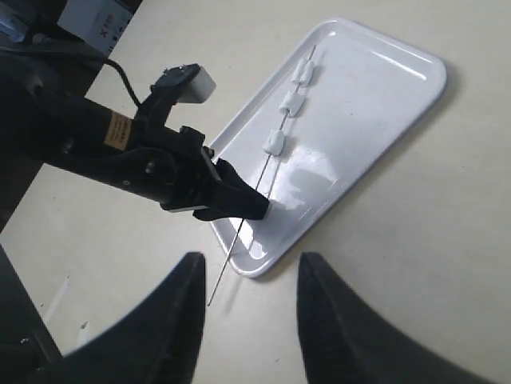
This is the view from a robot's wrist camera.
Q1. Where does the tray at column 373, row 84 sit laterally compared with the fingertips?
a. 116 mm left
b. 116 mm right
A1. b

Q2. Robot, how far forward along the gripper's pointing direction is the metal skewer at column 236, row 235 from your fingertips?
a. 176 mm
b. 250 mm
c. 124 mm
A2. b

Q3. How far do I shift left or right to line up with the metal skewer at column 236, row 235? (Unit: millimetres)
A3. 14 mm left

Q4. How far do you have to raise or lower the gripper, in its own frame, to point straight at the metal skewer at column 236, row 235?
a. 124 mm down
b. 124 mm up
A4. a

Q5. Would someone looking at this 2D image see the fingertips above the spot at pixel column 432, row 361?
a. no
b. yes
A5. b

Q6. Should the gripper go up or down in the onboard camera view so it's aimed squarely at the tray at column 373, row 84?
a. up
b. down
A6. a

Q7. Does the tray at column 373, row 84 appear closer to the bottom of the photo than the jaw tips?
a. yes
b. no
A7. b

